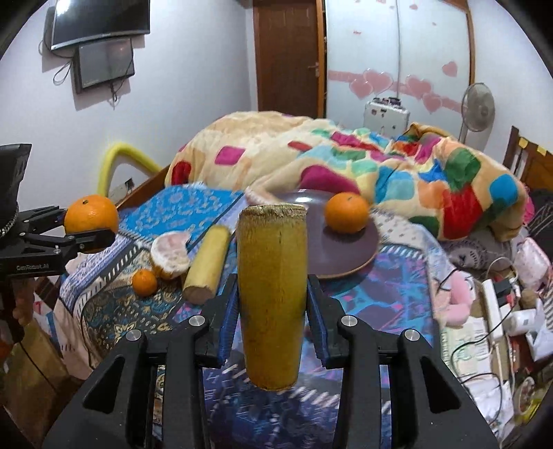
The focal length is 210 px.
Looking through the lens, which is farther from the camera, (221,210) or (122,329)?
(221,210)

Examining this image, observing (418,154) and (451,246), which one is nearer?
(451,246)

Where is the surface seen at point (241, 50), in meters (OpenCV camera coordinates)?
(-0.347, -2.180, 1.912)

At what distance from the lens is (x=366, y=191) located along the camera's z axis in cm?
49.2

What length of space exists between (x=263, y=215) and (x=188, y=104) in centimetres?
188.4

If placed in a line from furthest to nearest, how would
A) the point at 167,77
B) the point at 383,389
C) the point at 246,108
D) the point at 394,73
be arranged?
the point at 246,108 → the point at 394,73 → the point at 167,77 → the point at 383,389

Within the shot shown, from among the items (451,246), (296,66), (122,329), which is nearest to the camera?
(122,329)

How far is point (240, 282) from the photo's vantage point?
103 millimetres

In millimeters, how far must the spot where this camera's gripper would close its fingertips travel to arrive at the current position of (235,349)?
90

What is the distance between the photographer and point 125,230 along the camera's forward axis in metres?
0.326

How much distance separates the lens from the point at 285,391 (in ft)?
0.452

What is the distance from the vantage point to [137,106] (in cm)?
103.4

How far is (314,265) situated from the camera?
23.8 cm

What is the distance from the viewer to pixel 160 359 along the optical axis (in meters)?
0.061

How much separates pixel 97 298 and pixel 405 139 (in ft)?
4.291

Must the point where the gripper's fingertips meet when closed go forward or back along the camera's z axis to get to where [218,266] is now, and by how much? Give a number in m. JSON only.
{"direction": "forward", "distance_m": 0.096}

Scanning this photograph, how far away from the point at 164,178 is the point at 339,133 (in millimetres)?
799

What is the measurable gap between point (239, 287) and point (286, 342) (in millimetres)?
38

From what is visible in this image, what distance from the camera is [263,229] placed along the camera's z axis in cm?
9.3

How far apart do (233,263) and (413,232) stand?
10.94 inches

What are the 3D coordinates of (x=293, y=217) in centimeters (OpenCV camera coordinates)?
(1.0, -0.6, 9.5)

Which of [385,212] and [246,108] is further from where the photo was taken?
[246,108]

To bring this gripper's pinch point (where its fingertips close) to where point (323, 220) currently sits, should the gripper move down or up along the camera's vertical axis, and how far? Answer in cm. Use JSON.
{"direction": "up", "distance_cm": 5.0}

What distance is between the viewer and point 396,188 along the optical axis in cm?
49.6

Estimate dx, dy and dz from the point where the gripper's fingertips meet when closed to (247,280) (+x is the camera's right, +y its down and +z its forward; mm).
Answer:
(-12, -12, -30)

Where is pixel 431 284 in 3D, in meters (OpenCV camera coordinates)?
(0.205, 0.070, 0.210)

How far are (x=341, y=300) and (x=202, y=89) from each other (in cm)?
205.6
